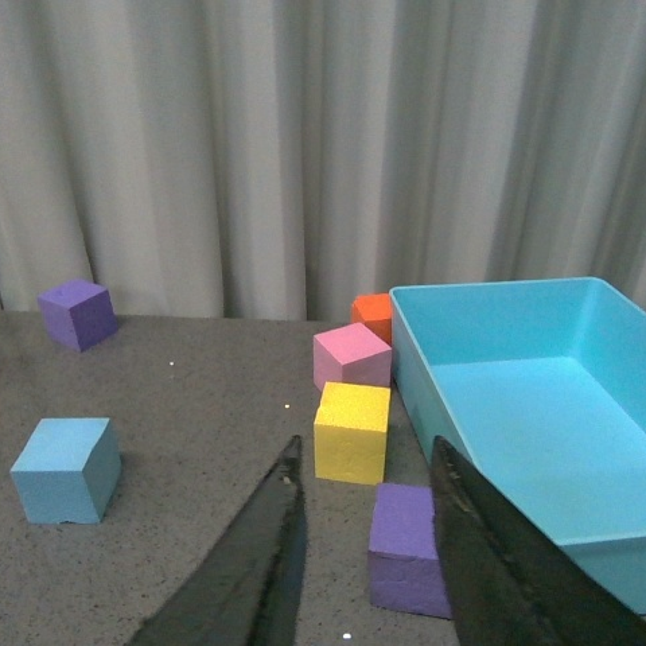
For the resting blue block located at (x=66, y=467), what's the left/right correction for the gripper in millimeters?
190 mm left, more or less.
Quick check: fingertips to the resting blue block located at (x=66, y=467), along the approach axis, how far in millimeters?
214 mm or so.
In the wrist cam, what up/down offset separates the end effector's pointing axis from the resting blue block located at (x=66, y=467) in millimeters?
Move 216 mm down.
